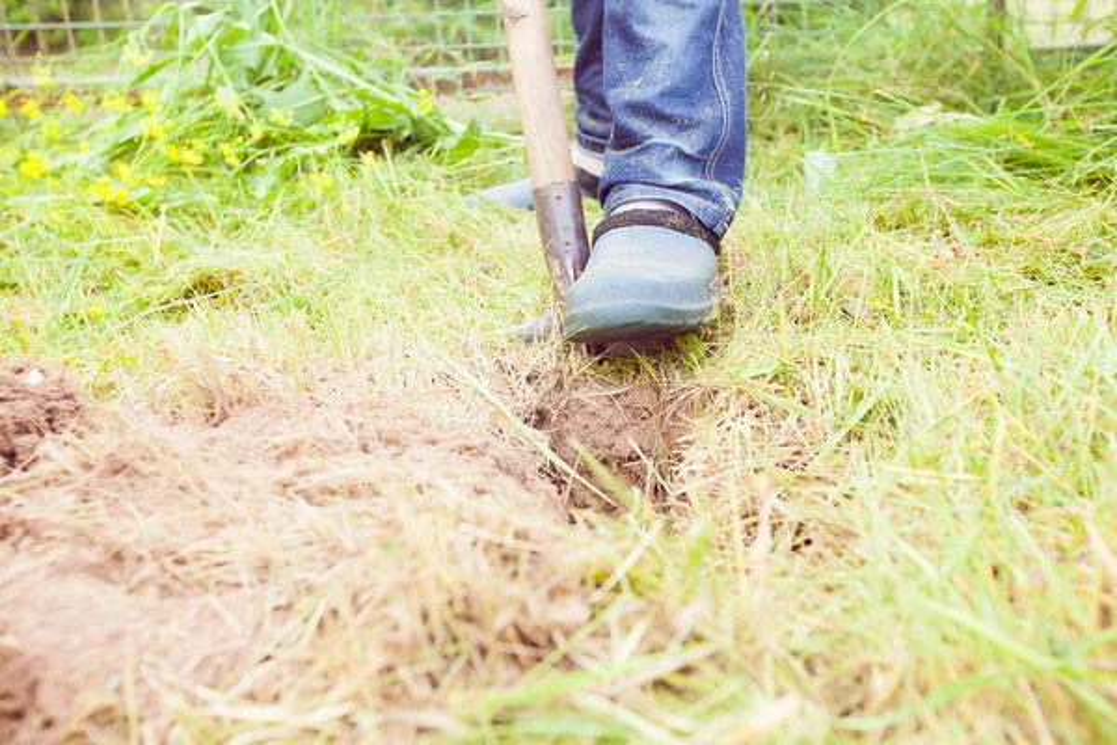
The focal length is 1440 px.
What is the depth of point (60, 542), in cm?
81.6
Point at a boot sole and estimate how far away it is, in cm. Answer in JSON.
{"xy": [635, 321], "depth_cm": 101.2}
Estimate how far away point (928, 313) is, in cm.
106.3
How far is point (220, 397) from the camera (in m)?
0.968
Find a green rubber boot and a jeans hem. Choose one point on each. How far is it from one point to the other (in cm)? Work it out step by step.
Green rubber boot: pixel (643, 285), depth ≈ 101.7 cm
Jeans hem: pixel (674, 198), depth ≈ 110.2 cm
Gap across the image ≈ 7.8 cm
Depth gap = 110.2 - 101.7 = 8.5 cm
Total distance = √(gap across the image² + depth gap²) = √(7.8² + 8.5²) = 11.5 cm
